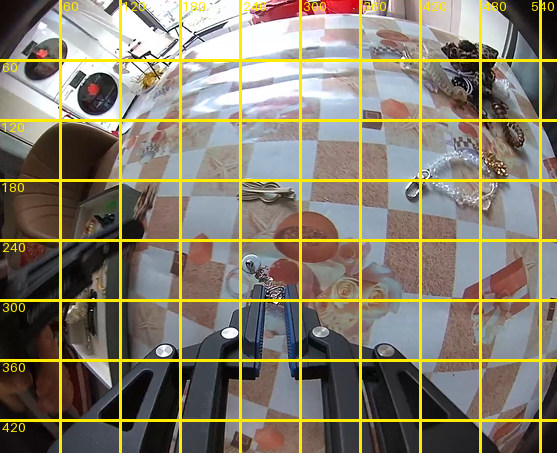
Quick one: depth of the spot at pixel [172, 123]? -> 27.6cm.
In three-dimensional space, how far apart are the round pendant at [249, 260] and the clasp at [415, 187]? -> 15.4cm.
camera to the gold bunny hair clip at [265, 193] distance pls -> 19.0cm.
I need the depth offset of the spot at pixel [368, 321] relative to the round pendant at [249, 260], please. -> -3.8cm.
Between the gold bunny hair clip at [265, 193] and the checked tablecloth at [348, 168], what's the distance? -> 7.7cm.
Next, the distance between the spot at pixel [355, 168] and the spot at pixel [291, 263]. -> 9.8cm.
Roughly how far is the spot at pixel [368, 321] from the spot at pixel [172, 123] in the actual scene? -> 36.1cm.
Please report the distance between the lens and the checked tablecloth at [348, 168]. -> 17.0cm.
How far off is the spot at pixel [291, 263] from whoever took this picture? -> 17.0cm.
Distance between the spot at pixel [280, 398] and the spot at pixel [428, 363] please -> 12.7cm.
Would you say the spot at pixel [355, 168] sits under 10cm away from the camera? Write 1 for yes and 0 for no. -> 0
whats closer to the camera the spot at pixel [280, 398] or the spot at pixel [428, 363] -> The spot at pixel [428, 363].
